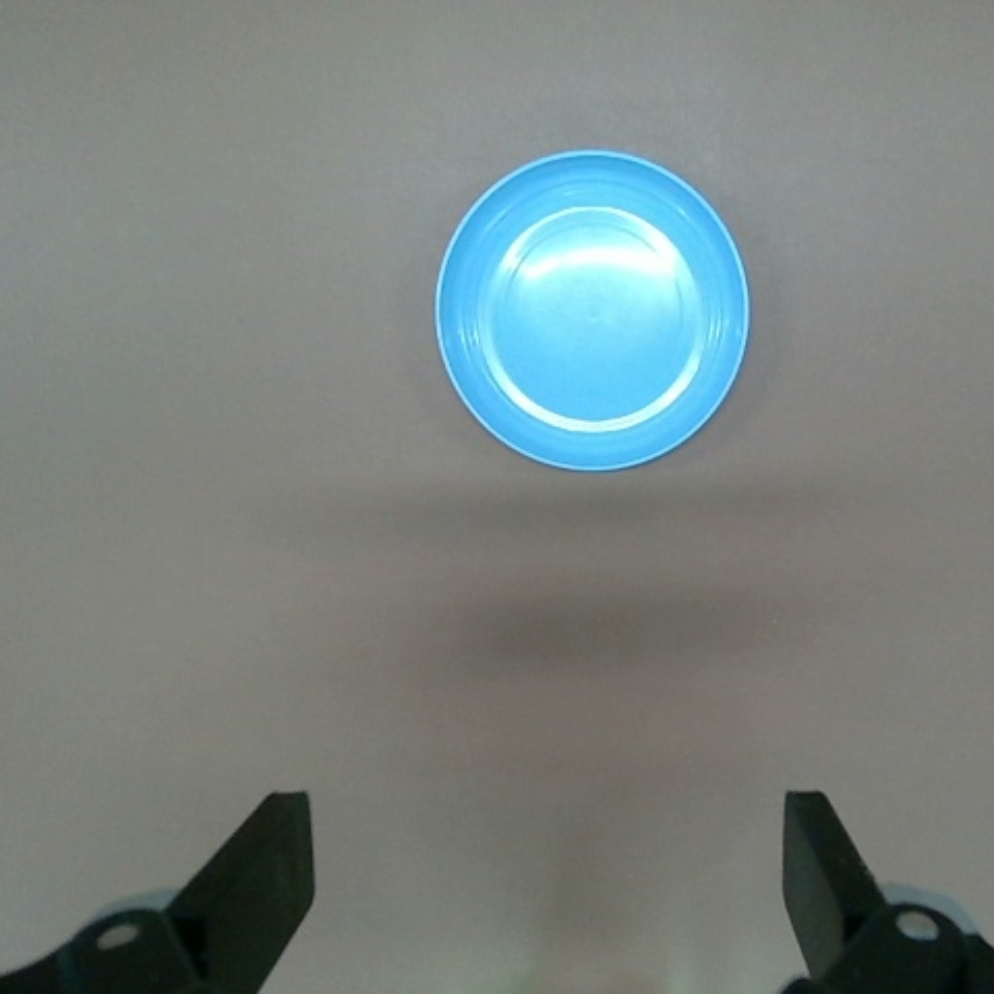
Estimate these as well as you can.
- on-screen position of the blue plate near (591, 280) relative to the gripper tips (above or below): above
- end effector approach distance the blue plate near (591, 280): 37.0 cm
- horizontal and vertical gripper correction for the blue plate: 0.3 cm to the right and 17.6 cm up
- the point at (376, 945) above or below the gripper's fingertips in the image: below
